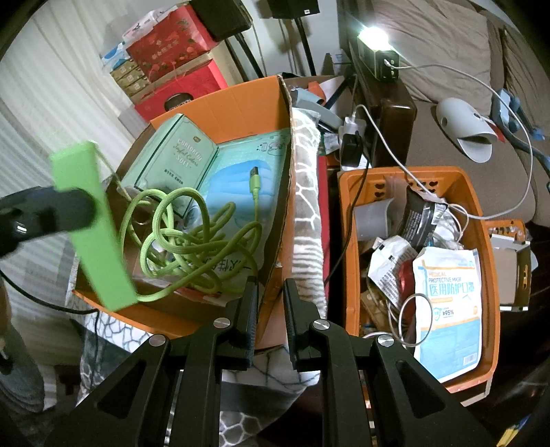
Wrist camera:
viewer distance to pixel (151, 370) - 49 millimeters
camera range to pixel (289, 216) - 133 millimeters
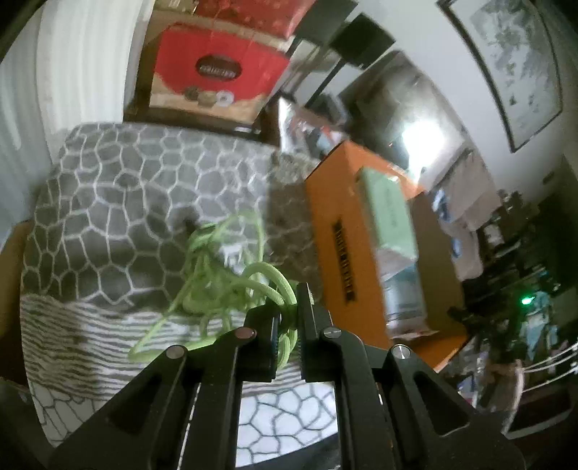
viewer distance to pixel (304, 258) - 273 millimeters
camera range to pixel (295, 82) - 921 millimeters
